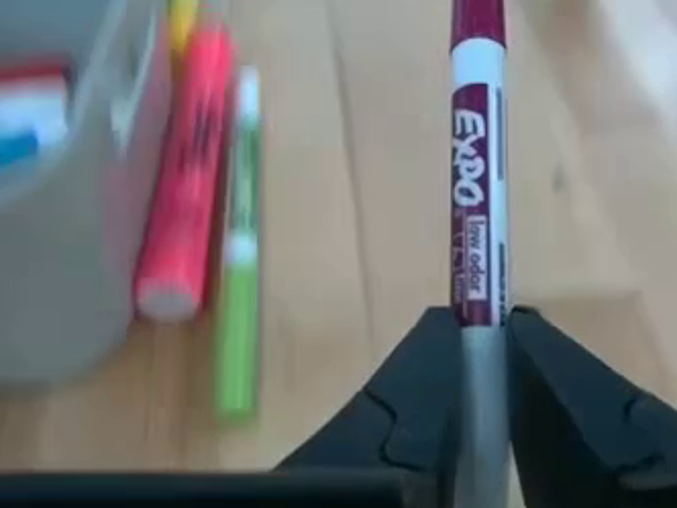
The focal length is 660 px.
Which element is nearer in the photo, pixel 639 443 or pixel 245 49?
pixel 639 443

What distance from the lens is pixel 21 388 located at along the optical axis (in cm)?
19.3

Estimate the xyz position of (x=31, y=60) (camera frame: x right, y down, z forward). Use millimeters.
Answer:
(-109, -70, 250)

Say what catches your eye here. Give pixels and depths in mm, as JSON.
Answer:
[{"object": "dark red marker", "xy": [476, 160], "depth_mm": 105}]

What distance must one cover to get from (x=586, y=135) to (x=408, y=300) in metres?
0.111

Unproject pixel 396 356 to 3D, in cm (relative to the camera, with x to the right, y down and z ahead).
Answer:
(0.8, 1.3, 8.6)

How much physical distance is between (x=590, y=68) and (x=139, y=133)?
19.7 cm

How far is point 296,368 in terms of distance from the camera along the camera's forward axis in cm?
19.7

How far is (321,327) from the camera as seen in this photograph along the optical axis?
0.205 meters

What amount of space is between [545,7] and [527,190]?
0.412ft

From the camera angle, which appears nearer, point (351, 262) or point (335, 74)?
point (351, 262)

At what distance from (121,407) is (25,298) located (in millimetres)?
43

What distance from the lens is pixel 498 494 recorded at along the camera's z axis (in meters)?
0.089

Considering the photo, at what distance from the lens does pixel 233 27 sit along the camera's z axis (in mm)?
292

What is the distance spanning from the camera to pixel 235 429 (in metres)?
0.186

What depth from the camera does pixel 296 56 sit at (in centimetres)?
28.1

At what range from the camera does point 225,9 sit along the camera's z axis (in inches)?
11.82

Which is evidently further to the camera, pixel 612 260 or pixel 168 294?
pixel 612 260
